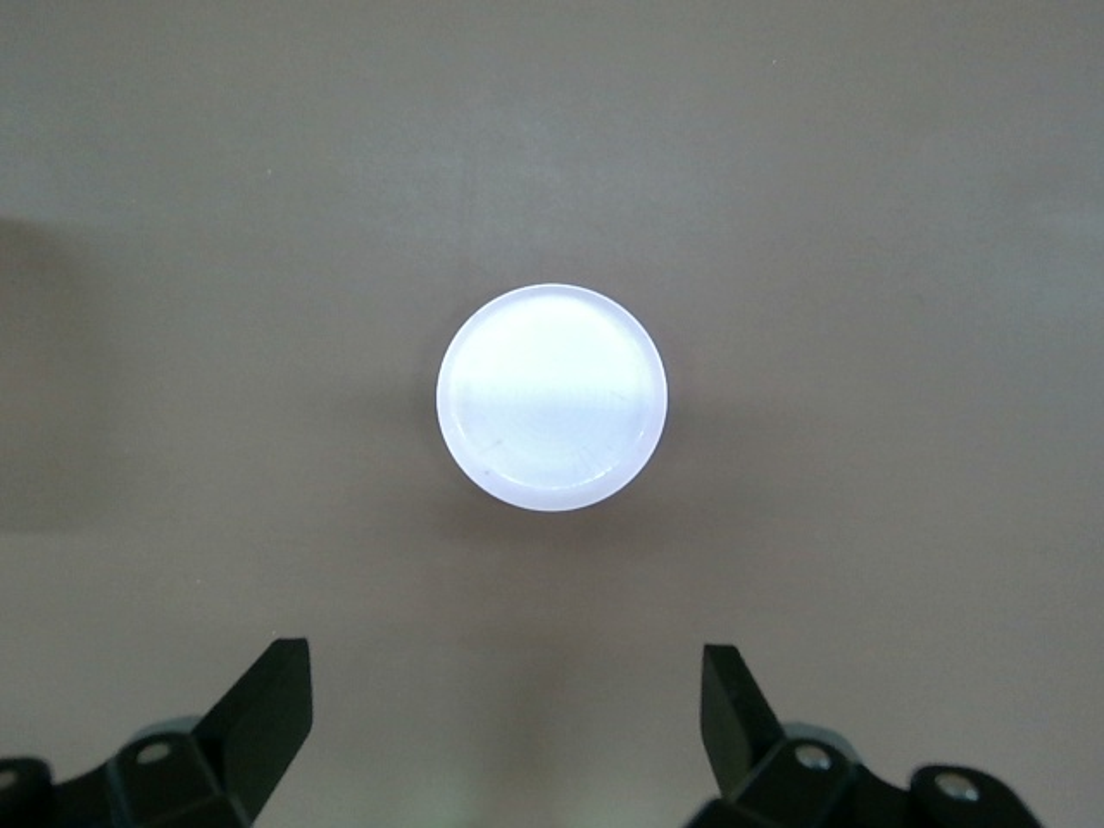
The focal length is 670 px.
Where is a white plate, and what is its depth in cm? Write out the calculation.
Position in the image: (549, 383)
Edge pixels: (437, 397), (666, 397)
Size in the image = 666 - 437 = 229 px
Physical size ≈ 18.4 cm
Distance from the camera = focal length * physical size / size in the image = 670 * 18.4 / 229 = 53.8 cm
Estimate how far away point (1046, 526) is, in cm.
57.9
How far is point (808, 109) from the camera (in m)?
0.514
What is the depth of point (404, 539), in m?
0.570
